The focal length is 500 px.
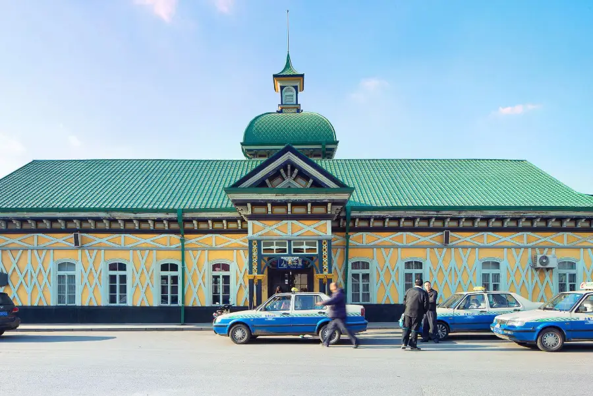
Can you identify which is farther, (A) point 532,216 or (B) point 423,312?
(A) point 532,216

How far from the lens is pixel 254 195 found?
16.8 m

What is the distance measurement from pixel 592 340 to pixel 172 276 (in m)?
13.5

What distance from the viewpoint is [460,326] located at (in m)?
14.0

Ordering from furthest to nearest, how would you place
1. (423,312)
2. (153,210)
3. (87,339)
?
(153,210), (87,339), (423,312)

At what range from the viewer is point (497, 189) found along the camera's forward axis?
67.6 feet

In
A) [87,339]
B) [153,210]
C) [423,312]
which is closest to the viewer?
[423,312]

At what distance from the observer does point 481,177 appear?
2194cm

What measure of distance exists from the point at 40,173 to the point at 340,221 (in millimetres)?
13625

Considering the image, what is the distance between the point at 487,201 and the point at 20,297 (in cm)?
1791

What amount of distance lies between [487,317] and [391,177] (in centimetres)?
907

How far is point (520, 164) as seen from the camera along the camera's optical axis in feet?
77.3

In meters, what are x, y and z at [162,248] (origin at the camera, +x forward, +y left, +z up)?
(18.83, 5.01, -1.88)

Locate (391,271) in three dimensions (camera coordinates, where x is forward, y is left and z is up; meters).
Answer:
(18.70, -3.54, -2.73)

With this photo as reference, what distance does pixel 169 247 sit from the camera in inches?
742

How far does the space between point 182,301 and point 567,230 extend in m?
14.7

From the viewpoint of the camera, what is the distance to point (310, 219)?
682 inches

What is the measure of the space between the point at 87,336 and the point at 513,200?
15.7 m

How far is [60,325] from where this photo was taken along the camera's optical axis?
18.0m

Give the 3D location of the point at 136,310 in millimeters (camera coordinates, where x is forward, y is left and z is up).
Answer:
(18578, 5894, -4144)

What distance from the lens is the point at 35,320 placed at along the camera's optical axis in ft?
60.6

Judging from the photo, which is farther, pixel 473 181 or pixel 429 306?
pixel 473 181

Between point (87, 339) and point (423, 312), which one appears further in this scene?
point (87, 339)
